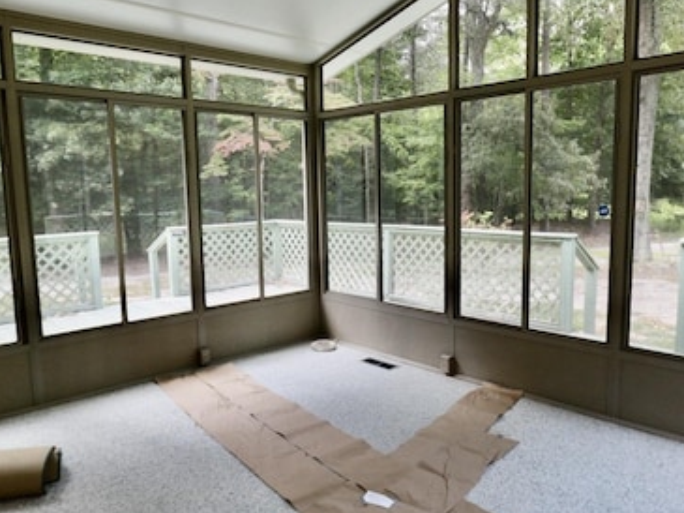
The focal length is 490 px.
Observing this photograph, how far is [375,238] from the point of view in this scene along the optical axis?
4.70 metres

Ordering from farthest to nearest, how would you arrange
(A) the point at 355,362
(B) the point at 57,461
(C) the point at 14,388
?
1. (A) the point at 355,362
2. (C) the point at 14,388
3. (B) the point at 57,461

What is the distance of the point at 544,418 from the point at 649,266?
3.98 feet

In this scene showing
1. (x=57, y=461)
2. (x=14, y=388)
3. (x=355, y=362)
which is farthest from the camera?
(x=355, y=362)

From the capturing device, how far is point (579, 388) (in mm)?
3356

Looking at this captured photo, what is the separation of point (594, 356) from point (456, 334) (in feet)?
3.53

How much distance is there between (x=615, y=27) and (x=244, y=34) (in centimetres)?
279

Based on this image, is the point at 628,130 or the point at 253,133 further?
the point at 253,133

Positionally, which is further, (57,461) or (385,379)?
(385,379)

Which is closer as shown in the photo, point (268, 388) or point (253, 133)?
point (268, 388)

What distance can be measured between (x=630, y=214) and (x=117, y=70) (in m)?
3.88

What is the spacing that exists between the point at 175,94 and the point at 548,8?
9.69ft

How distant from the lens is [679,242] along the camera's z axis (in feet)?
10.6

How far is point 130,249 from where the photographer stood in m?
4.10

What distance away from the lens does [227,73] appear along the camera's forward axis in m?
4.45

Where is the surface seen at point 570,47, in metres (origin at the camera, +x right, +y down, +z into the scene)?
(1.58, -1.45, 3.31)

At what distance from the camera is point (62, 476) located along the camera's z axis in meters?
2.79

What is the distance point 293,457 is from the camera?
2896 mm

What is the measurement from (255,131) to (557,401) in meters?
3.43

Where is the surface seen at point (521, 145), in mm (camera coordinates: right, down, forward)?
(1357, -840, 3623)

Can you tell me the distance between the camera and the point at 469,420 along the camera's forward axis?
326 cm

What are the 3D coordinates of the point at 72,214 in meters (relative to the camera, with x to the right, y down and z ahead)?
(-2.05, -0.33, 3.81)

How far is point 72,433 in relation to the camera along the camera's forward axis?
3.29 meters
